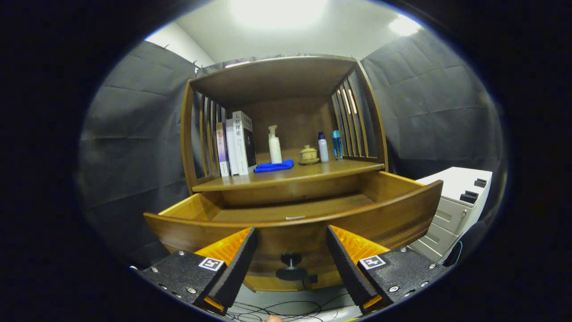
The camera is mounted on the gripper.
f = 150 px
I'd like the distance from the camera to the white pump bottle at pixel (x=274, y=146). (Unit: m)
0.566 m
Not the pixel distance, the real one: how far is the blue cloth at pixel (x=274, y=167) from the white pump bottle at pixel (x=274, y=146), in m?
0.102 m
In the actual world, the point at (x=314, y=255) is how far from the small lidded pot at pixel (x=309, y=154), in m?
0.449 m
Camera-to-point at (x=276, y=202) range, in m?
0.461 m
Roughly how far is the point at (x=371, y=230) from the point at (x=319, y=128) in the actual scene, in m?
0.606 m
Tell me how far into the scene the point at (x=386, y=222) sits, measured from the camera. (Unit: m)
0.144 m
Would you say the point at (x=235, y=105) or the blue cloth at pixel (x=274, y=167) is farther from the camera?
the point at (x=235, y=105)
From where this photo was taken, how far away is the point at (x=301, y=240), in m?
0.144 m
